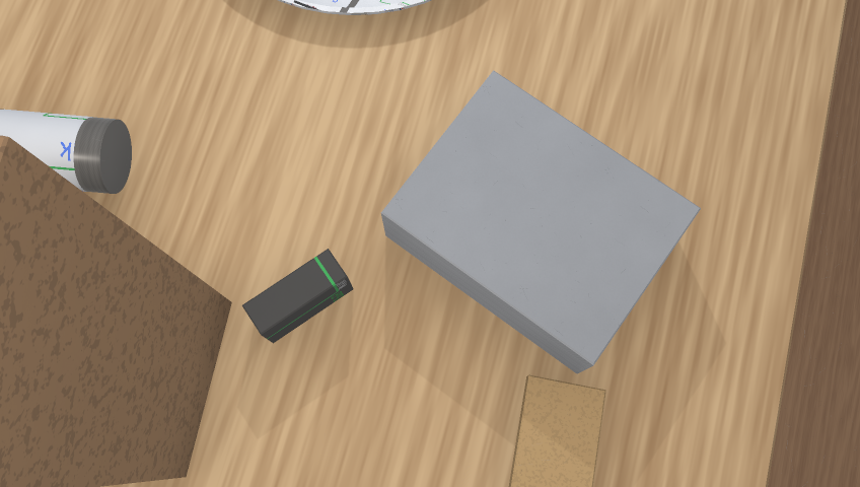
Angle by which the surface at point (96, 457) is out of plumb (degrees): 0
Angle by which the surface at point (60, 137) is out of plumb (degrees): 87
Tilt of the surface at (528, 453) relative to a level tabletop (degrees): 0
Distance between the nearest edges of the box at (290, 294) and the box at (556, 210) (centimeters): 3.4
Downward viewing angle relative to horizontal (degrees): 75
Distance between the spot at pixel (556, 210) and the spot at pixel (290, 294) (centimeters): 15.1
